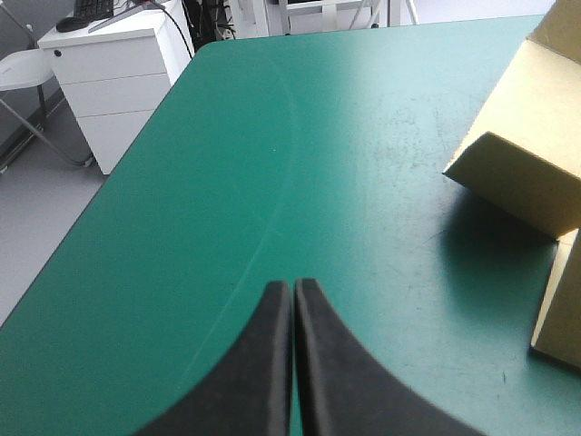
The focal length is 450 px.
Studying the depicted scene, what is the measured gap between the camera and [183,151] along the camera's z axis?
51.3cm

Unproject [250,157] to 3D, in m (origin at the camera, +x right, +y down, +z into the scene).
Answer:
(-0.040, -0.041, 0.486)

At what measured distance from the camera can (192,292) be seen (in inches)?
14.02

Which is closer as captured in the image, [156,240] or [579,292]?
[579,292]

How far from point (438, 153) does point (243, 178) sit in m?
0.20

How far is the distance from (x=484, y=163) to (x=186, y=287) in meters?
0.25

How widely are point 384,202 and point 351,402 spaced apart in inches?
13.76

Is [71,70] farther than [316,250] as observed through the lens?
Yes

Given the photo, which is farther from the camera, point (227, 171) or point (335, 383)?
point (227, 171)

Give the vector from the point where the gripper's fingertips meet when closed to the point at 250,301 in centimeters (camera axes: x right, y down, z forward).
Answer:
(-3.0, 4.9, 22.2)

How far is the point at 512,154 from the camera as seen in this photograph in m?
0.31

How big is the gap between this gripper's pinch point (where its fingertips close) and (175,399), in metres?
0.21

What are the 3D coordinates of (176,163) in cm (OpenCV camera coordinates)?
(-12.2, -3.5, 49.6)

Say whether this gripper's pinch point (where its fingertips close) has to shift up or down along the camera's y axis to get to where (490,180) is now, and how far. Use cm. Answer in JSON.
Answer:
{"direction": "up", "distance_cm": 4.3}

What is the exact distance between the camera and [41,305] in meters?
0.37

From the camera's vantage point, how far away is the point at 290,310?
0.10 m

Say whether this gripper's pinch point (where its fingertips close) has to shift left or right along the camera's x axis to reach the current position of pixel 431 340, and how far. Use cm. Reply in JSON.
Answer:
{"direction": "right", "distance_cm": 9.4}

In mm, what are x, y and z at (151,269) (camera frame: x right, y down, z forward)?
(-115, 62, 381)

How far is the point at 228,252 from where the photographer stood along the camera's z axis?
383 mm

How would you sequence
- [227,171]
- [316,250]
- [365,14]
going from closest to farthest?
[316,250], [227,171], [365,14]

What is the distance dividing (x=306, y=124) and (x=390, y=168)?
0.13 m

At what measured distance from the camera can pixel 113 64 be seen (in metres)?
1.55

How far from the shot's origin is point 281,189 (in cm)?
43.8

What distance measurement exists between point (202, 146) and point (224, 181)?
0.249 feet

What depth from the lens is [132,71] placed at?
1.57 meters

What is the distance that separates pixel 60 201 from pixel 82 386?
1.74m

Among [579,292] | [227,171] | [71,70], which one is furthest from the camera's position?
[71,70]
